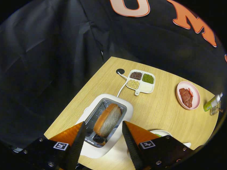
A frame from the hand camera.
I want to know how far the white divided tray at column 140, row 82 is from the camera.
0.48 m.
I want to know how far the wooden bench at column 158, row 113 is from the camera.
0.36 m.
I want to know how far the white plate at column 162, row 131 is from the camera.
0.28 m.
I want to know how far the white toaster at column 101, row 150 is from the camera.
0.15 m.
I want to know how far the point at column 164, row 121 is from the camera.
0.33 m.
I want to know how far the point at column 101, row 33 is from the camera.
0.74 m.
